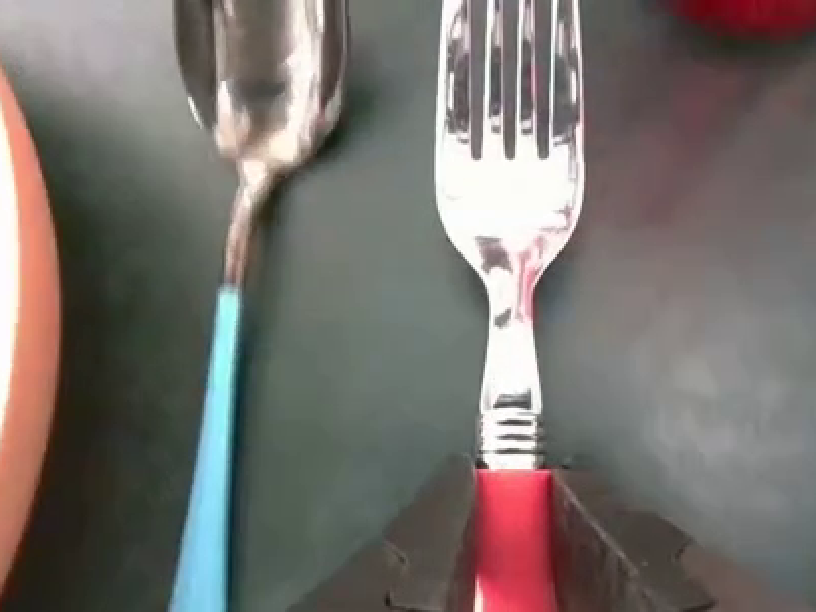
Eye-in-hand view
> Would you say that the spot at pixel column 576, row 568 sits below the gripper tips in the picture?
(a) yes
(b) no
(a) yes
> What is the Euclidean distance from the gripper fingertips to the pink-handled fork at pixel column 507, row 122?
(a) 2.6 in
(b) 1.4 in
(a) 2.6 in
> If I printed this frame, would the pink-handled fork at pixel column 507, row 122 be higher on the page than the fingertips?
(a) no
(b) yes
(b) yes
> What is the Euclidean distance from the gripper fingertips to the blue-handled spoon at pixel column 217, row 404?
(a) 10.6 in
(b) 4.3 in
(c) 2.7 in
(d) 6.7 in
(c) 2.7 in
